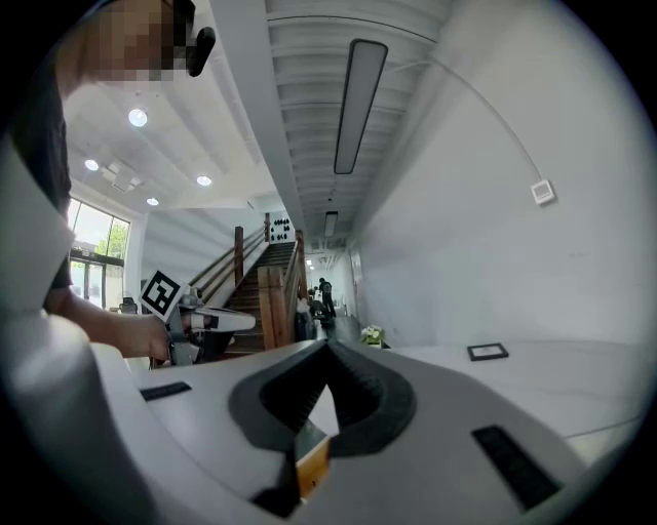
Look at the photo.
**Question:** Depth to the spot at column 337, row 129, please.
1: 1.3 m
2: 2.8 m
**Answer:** 1

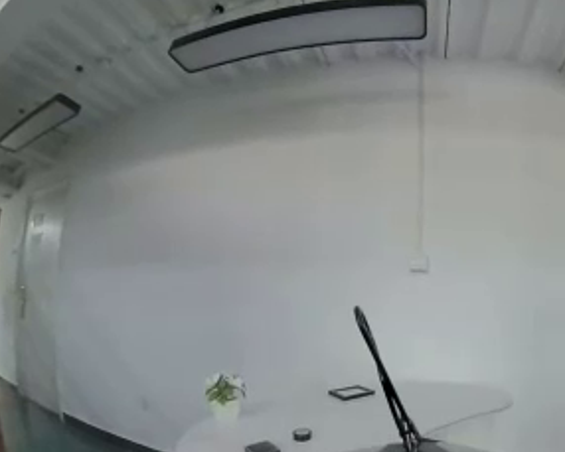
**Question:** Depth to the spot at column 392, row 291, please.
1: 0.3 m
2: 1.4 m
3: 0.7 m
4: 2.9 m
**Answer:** 2

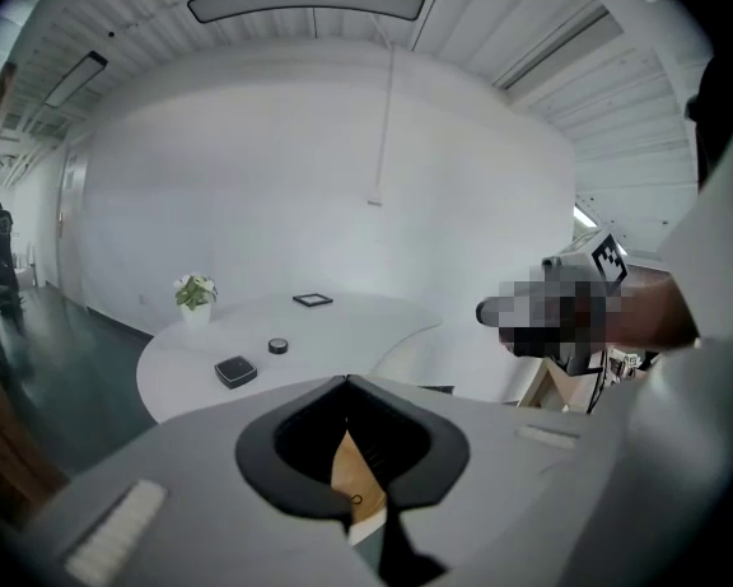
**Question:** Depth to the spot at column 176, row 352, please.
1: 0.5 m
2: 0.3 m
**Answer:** 2

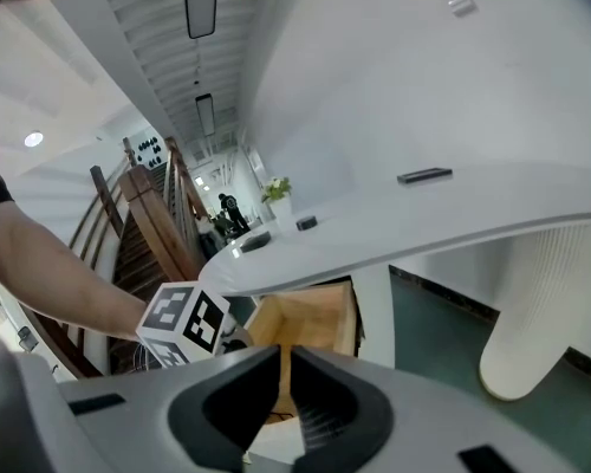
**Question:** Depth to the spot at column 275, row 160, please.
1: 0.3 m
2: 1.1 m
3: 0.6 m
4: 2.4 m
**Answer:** 4

